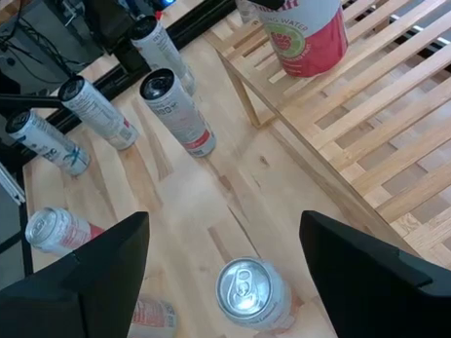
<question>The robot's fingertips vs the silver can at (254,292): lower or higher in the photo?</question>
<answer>higher</answer>
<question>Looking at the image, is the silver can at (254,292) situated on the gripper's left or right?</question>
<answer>right</answer>
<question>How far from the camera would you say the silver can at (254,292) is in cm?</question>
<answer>28.5 cm</answer>
